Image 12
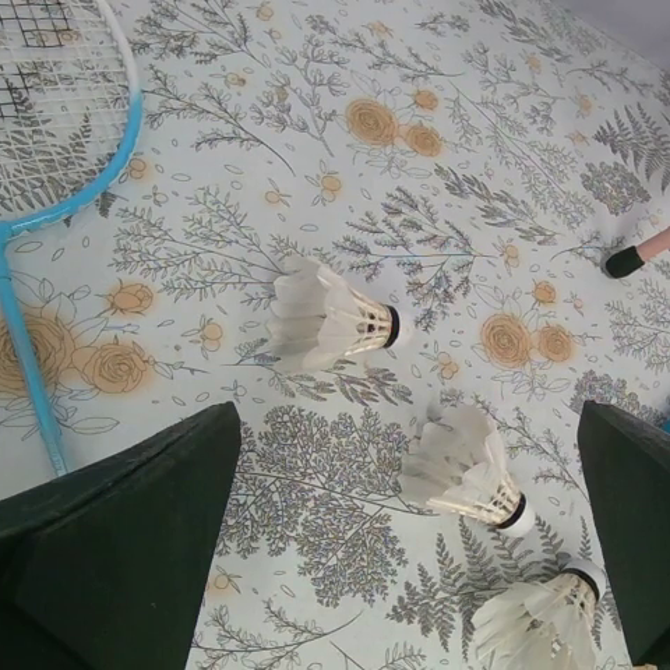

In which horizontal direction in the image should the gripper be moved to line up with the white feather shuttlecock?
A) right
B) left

A

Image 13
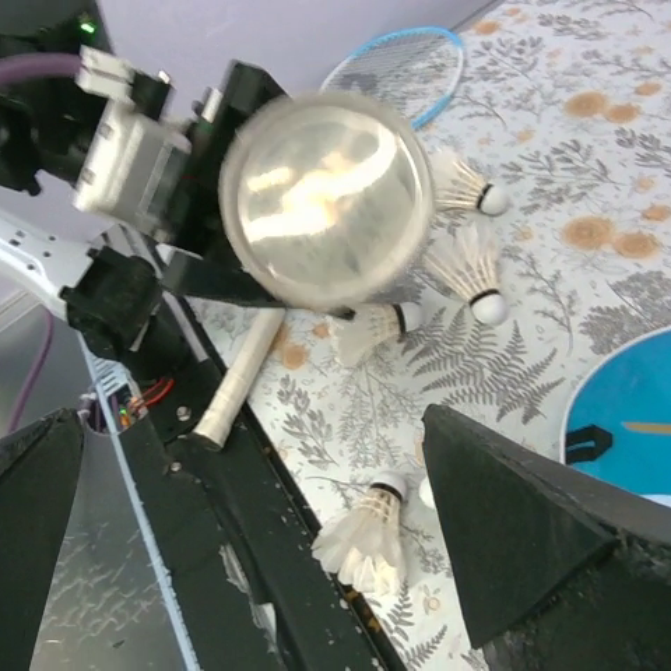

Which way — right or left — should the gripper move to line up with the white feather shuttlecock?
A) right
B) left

A

